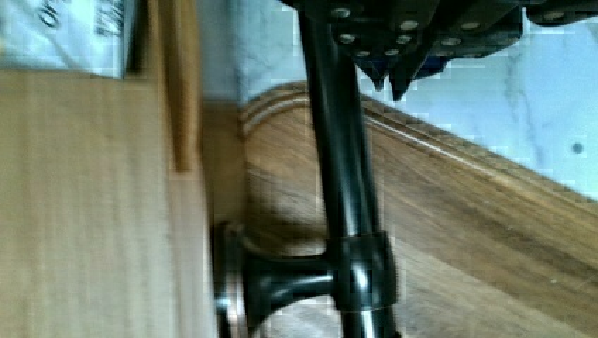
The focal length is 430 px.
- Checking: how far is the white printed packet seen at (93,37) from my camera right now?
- ~0.191m
